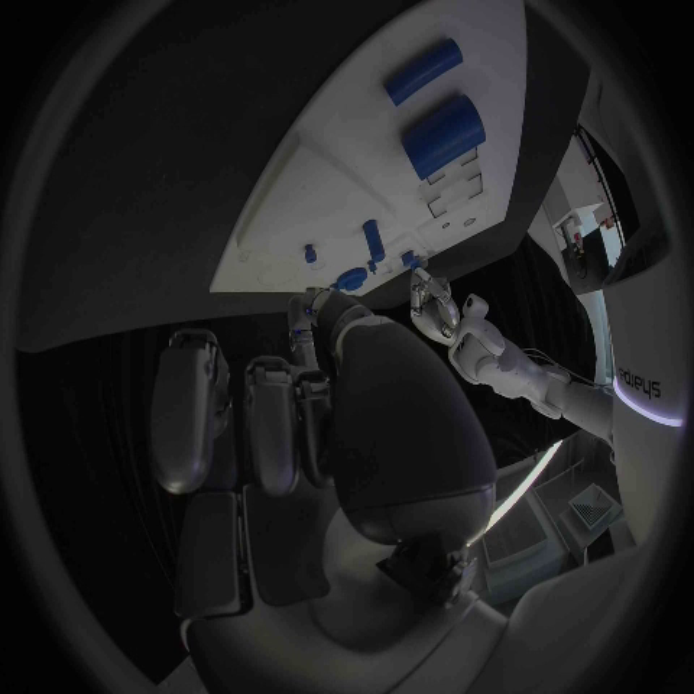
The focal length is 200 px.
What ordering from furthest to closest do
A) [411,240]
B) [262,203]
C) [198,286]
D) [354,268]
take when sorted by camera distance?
[354,268] → [411,240] → [198,286] → [262,203]

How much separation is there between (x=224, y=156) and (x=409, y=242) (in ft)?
0.92

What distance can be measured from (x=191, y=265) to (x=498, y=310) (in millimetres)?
1366

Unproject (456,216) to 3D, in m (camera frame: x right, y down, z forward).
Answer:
(0.171, -0.156, 0.237)

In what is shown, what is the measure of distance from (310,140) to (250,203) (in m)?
0.07

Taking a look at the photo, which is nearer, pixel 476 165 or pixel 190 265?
pixel 476 165

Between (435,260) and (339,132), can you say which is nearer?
(339,132)

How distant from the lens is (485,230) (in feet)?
1.07

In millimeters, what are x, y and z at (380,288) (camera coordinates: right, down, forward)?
(111, -131, 537)

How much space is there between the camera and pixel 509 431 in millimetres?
939

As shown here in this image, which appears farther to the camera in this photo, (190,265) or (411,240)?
(411,240)

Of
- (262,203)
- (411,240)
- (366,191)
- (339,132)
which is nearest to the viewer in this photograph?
(339,132)

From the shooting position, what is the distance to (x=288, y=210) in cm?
14.8

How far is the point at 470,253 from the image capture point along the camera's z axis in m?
0.45

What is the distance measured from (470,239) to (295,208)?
404 mm

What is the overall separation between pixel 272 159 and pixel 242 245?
0.07 metres

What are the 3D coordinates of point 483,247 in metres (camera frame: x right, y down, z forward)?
(0.387, -0.214, 0.422)

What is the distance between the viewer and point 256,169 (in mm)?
122

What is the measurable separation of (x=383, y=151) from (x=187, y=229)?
18.8cm

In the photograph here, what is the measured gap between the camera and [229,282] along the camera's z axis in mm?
241

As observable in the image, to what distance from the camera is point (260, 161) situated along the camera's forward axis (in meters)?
0.12

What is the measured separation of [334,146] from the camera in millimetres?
117

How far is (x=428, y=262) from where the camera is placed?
43.5cm
